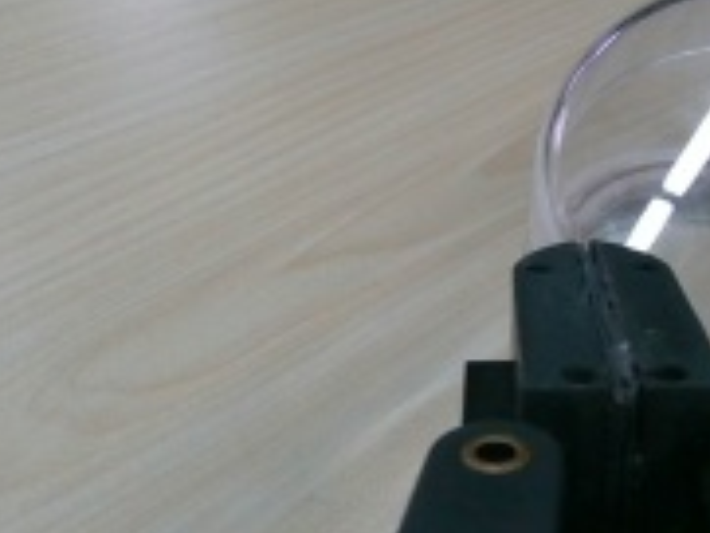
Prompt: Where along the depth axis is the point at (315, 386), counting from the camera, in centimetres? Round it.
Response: 24 centimetres

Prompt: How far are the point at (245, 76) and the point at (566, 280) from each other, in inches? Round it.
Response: 11 inches

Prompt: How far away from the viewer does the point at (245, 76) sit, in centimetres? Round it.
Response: 37 centimetres

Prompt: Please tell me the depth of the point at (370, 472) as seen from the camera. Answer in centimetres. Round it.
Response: 22 centimetres

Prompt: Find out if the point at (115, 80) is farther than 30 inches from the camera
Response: No

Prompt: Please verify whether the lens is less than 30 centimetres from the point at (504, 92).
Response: No

